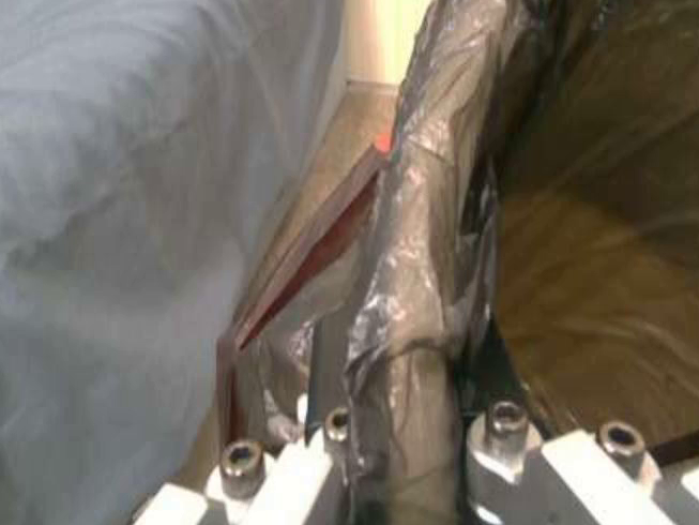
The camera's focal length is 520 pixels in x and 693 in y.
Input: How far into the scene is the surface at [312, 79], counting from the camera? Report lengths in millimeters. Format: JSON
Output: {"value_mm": 636}
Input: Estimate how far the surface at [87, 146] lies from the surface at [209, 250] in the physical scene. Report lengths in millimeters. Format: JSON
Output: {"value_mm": 120}
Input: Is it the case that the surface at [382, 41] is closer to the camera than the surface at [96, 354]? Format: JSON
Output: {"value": false}
